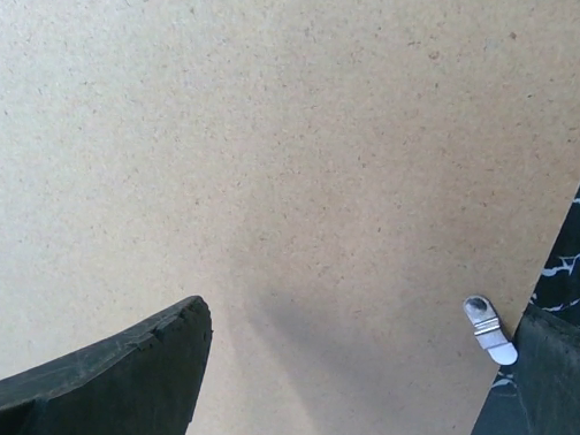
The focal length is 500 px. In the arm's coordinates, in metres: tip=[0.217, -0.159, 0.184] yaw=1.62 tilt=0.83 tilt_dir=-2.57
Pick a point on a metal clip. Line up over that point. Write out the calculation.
Metal clip: pixel (477, 305)
Where the gripper would land: (357, 306)
Error right in the image: about 0.036 m
Error up in the image: about 0.005 m
Image right, in the arm's axes = (cos(yaw), sin(yaw)) = (cos(1.62), sin(1.62)) = (-0.049, 0.999)
Image up, in the arm's axes = (-sin(yaw), cos(yaw)) = (-0.999, -0.049)
Move = error right * image right + error up * image up = 0.036 * (-0.049, 0.999) + 0.005 * (-0.999, -0.049) = (-0.007, 0.036) m
Goal = tip + move = (0.217, -0.159) + (-0.007, 0.036) = (0.210, -0.123) m
Distance to move = sqrt((-0.007)^2 + 0.036^2) = 0.037 m
Lined up to begin with (within 0.02 m)? 0.037 >= 0.02, so no
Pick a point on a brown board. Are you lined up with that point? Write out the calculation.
Brown board: pixel (287, 142)
Where the gripper would land: (357, 306)
Error right in the image: about -0.013 m
Error up in the image: about 0.048 m
Image right, in the arm's axes = (cos(yaw), sin(yaw)) = (cos(1.62), sin(1.62)) = (-0.049, 0.999)
Image up, in the arm's axes = (-sin(yaw), cos(yaw)) = (-0.999, -0.049)
Move = error right * image right + error up * image up = -0.013 * (-0.049, 0.999) + 0.048 * (-0.999, -0.049) = (-0.047, -0.015) m
Goal = tip + move = (0.217, -0.159) + (-0.047, -0.015) = (0.170, -0.174) m
Distance to move = sqrt((-0.047)^2 + (-0.015)^2) = 0.049 m
Lined up (within 0.02 m)? 0.049 >= 0.02, so no
